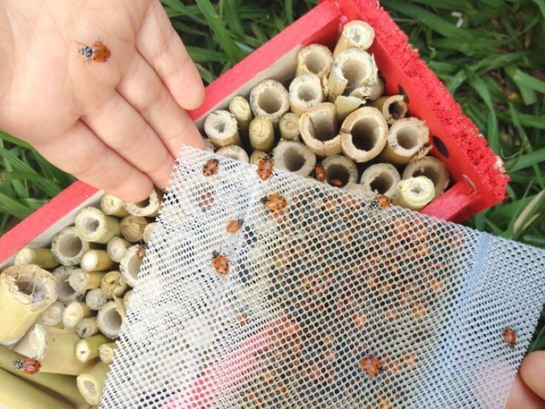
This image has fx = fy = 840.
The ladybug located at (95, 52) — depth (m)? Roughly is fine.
0.24 m

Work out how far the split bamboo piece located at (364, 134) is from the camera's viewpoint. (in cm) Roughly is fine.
26 cm

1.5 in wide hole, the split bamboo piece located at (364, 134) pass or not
yep

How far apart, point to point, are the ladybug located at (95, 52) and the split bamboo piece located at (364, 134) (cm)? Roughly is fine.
9 cm

